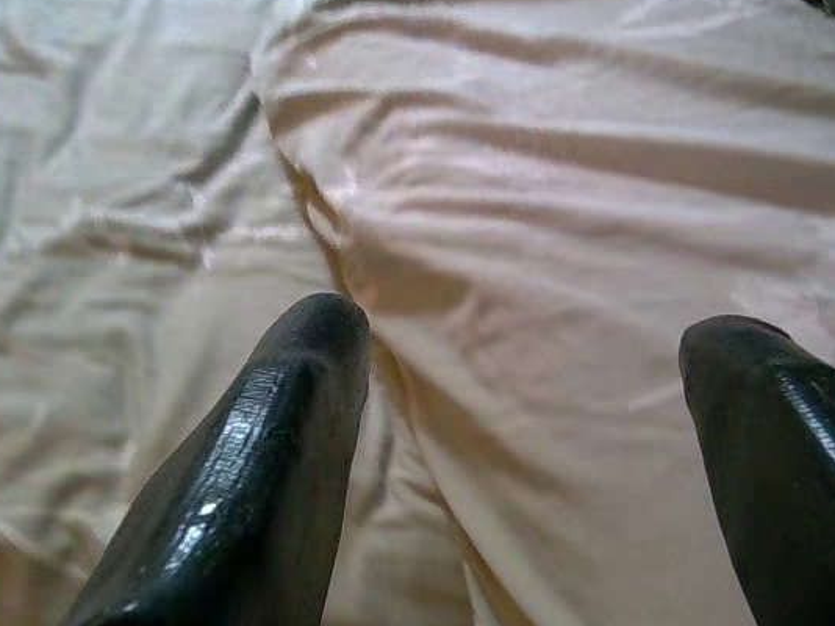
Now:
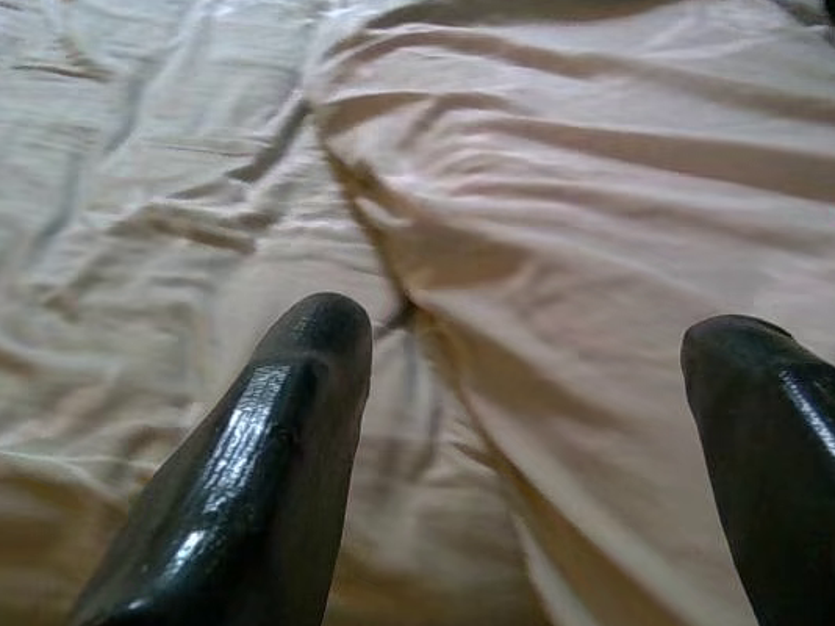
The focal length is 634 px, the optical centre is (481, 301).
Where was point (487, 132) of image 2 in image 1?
[434, 136]
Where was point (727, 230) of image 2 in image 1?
[692, 250]
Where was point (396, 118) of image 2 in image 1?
[340, 118]
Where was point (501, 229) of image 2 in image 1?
[442, 254]
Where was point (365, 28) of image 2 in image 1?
[312, 12]
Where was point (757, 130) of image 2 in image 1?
[734, 124]
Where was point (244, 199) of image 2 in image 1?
[191, 206]
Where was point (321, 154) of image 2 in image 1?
[273, 151]
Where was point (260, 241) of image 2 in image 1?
[206, 254]
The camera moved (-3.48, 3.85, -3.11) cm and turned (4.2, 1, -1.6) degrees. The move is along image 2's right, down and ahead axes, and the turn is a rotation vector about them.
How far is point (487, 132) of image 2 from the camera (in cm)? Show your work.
Match in image 1: (434, 136)
Lens distortion: small
Corrected for the turn = (434, 136) rotated by (-4.2, -1, 1.6) degrees = (428, 183)
Shift in x = 428 − 487 = -59 px
Pixels from centre = 428 − 481 = -53 px
Depth = (focal length × move right − pixels from centre × move ahead) ÷ shift = (634 × (-3.48) − (-53) × (-3.11)) ÷ (-59) = (-2206.32 − 164.83) ÷ (-59) = -2371.15 ÷ (-59) = 40.2 cm
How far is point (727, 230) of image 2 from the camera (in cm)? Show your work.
Match in image 1: (692, 250)
Lens distortion: small
Corrected for the turn = (692, 250) rotated by (-4.2, -1, 1.6) degrees = (680, 302)
Shift in y = 302 − 230 = 72 px
Pixels from centre = 302 − 301 = 1 px
Depth = (focal length × move down − pixels from centre × move ahead) ÷ shift = (634 × 3.85 − 1 × (-3.11)) ÷ 72 = (2440.9 − (-3.11)) ÷ 72 = 2444.01 ÷ 72 = 33.9 cm
